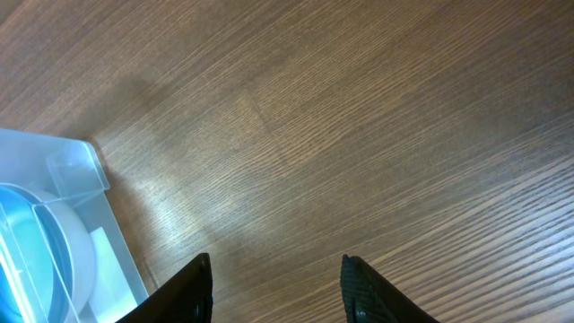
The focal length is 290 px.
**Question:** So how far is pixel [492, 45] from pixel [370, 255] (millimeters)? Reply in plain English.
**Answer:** Measured point to point, pixel [492, 45] and pixel [370, 255] are 224 mm apart.

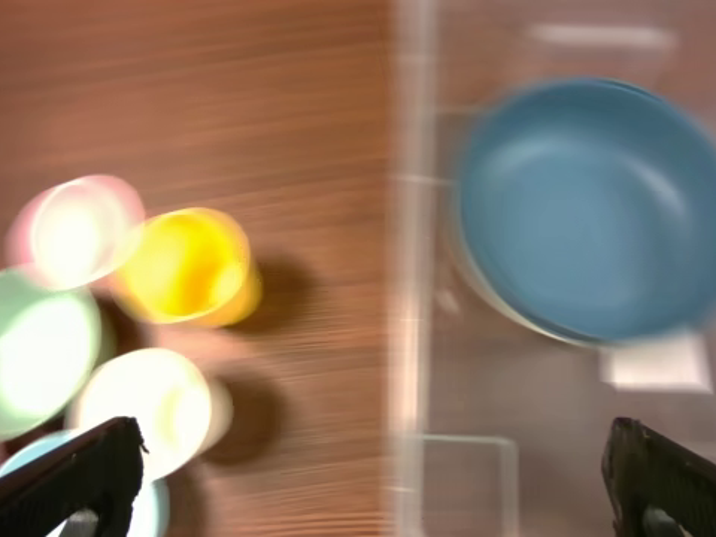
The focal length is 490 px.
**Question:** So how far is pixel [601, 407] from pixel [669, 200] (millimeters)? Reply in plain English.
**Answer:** Measured point to point, pixel [601, 407] and pixel [669, 200] are 163 mm apart.

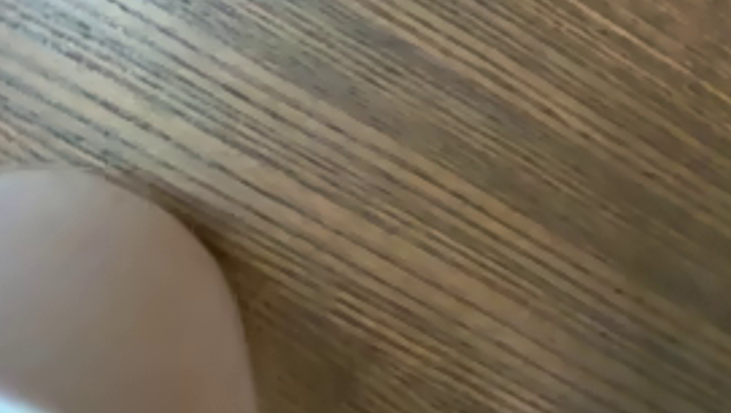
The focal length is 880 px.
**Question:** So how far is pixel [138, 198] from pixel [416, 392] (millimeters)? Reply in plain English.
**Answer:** Measured point to point, pixel [138, 198] and pixel [416, 392] are 58 mm apart.

